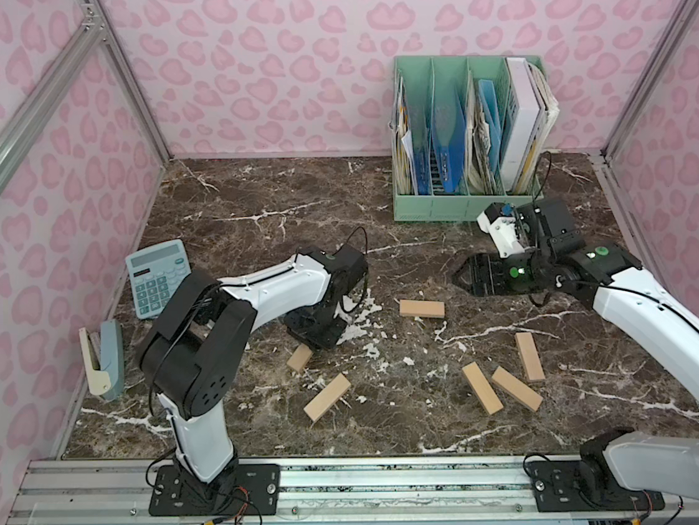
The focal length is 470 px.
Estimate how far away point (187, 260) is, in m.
1.014
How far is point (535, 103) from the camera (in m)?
0.959
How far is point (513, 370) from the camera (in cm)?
87.4
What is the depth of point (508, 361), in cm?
88.6
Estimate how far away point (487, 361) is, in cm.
88.6
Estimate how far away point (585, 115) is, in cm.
118.6
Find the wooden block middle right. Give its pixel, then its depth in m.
(478, 380), 0.853 m
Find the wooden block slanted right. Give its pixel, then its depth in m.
(506, 380), 0.852 m
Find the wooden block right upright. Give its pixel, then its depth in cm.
(530, 356), 88.4 cm
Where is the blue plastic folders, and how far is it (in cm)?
(443, 161), 118.5 cm
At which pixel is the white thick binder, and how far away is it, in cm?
(520, 164), 106.3 cm
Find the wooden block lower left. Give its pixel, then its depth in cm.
(336, 386), 85.1 cm
